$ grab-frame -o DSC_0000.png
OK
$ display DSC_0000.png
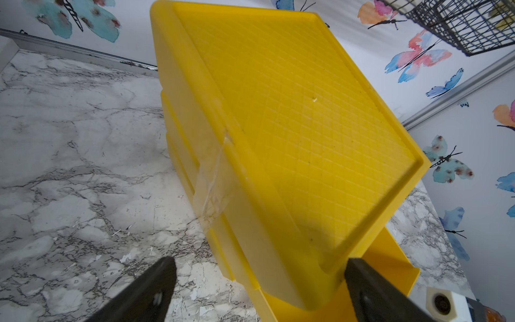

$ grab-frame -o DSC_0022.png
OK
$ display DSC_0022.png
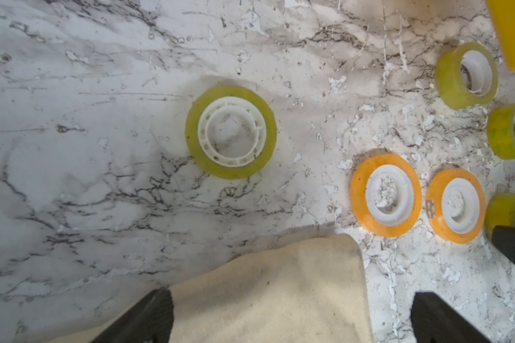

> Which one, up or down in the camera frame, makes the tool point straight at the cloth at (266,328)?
down
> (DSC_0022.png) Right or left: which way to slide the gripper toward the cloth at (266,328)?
left
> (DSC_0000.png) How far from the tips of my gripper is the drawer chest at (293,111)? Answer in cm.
9.8 cm
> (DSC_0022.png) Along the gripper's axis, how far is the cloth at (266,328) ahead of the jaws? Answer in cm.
2.6 cm
